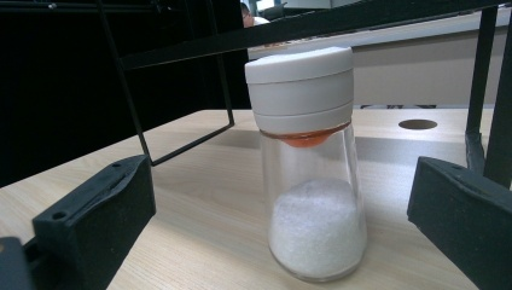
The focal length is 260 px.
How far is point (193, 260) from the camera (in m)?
0.200
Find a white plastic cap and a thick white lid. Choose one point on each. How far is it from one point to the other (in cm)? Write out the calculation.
White plastic cap: at (300, 82), depth ≈ 11.9 cm
Thick white lid: at (283, 68), depth ≈ 11.8 cm
Offset in the image plane ≈ 1.0 cm
Depth offset = 11.9 − 11.8 = 0.1 cm
Straight-line distance = √(offset in the image plane² + depth offset²) = √(1.0² + 0.1²) = 1.0 cm
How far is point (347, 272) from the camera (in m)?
0.163
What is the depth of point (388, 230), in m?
0.199
